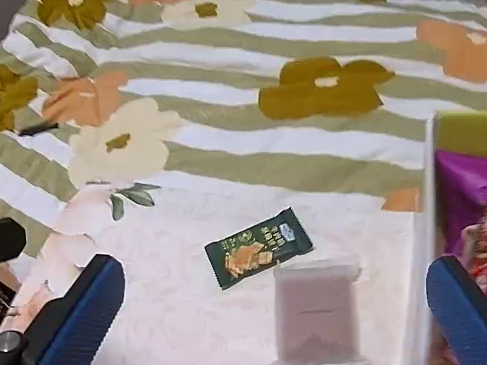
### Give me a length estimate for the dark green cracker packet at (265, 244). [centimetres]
10.2

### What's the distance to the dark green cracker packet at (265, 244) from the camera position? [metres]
0.383

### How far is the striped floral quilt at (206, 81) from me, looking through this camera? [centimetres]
91.6

